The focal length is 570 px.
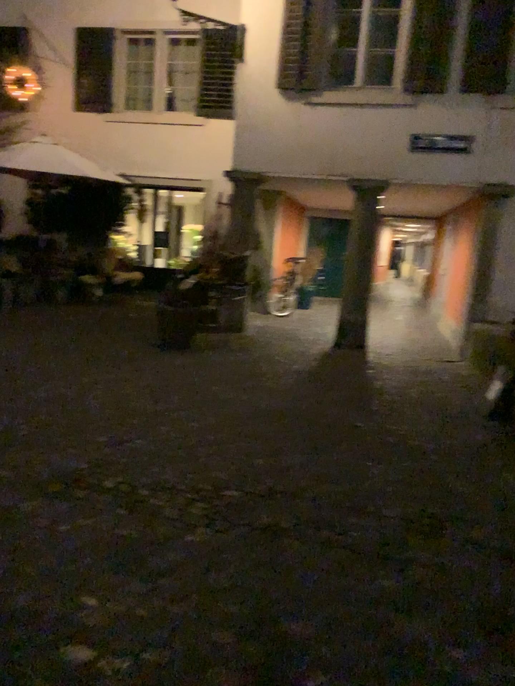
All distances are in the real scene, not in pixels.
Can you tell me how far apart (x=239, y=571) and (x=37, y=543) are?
83cm

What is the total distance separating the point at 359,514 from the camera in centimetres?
294

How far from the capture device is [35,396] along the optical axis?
4.18 meters

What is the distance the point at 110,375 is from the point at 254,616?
330 centimetres

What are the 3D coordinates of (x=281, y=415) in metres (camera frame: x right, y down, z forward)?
(0.20, 0.63, 4.48)

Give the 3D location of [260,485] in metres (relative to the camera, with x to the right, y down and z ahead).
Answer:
(0.02, 0.83, 3.16)

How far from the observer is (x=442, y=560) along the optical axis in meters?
2.58

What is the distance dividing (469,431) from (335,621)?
292 centimetres

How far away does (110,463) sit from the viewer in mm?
3182

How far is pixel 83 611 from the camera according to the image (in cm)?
196

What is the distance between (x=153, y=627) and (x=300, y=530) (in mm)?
970

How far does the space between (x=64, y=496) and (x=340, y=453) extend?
185 centimetres

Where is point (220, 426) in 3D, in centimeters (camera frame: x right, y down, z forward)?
(-26, 65, 405)

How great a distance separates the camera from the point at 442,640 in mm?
2021

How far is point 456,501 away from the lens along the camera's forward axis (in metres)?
3.24

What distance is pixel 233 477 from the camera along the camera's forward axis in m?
3.22

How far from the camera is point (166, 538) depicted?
248 cm
